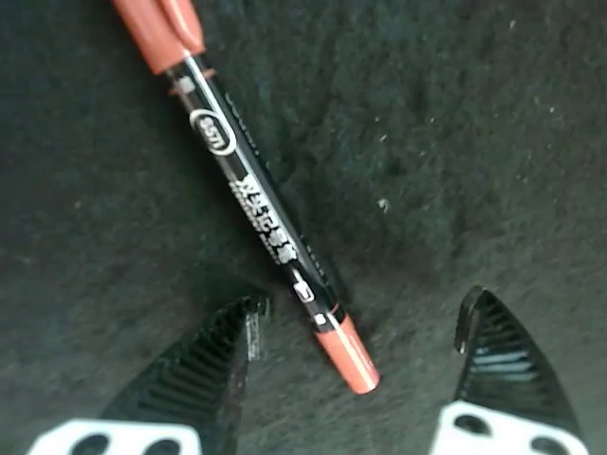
**Question:** the surface at (570, 162) further from lens than the black marker at (248, 204)
**Answer:** Yep.

**Question:** How do the surface at (73, 113) and the surface at (131, 369) compare, which is closer to the camera?
**Answer:** The surface at (73, 113).

**Question:** Can you tell if the surface at (24, 171) is more than 20 centimetres away from the camera?
**Answer:** Nope.

